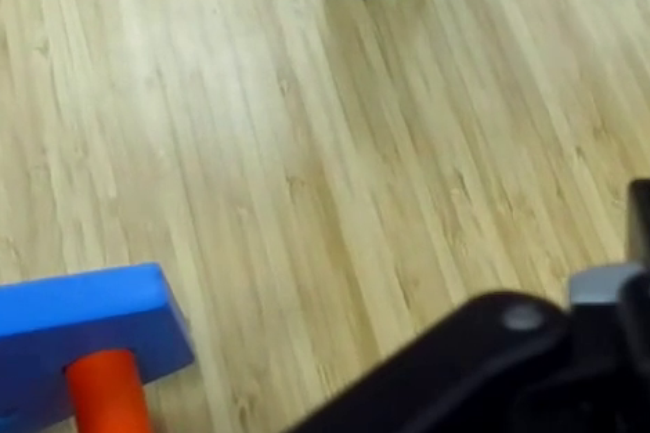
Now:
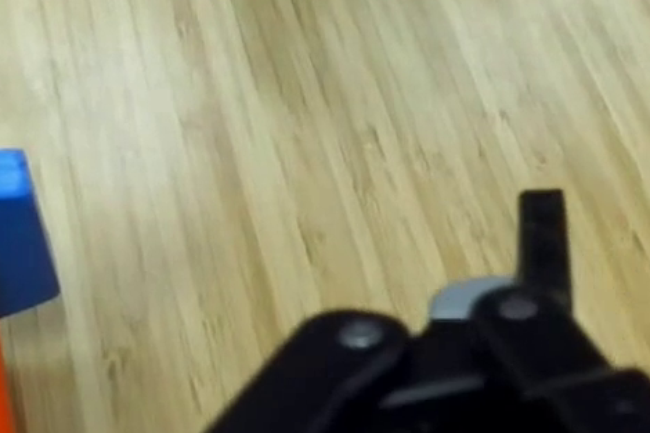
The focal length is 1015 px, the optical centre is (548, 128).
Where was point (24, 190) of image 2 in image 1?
[163, 298]
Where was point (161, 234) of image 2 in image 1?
[276, 286]
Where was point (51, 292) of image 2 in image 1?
[188, 360]
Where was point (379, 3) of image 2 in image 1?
[461, 45]
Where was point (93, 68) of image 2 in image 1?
[208, 130]
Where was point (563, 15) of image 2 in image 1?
[635, 44]
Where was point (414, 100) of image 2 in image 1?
[496, 142]
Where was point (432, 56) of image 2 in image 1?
[511, 95]
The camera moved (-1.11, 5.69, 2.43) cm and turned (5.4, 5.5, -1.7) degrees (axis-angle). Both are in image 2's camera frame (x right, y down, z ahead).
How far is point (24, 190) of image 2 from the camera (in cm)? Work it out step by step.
Match in image 1: (163, 298)
Lens distortion: small
Without the rotation = (163, 298) rotated by (-5.4, -5.5, 1.7) degrees = (31, 394)
Parallax in y = 394 - 190 = 204 px
Pixels from centre = 394 - 128 = 266 px
Depth = (focal length · move down - pixels from centre · move ahead) / parallax = (1015 · 5.69 - 266 · 2.43) / 204 = (5775.35 - 646.38) / 204 = 5128.97 / 204 = 25.1 cm
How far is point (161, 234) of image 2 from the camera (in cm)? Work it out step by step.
Match in image 1: (276, 286)
Lens distortion: small
Without the rotation = (276, 286) rotated by (-5.4, -5.5, 1.7) degrees = (156, 382)
Parallax in y = 382 - 234 = 148 px
Pixels from centre = 382 - 128 = 254 px
Depth = (focal length · move down - pixels from centre · move ahead) / parallax = (1015 · 5.69 - 254 · 2.43) / 148 = (5775.35 - 617.22) / 148 = 5158.13 / 148 = 34.9 cm
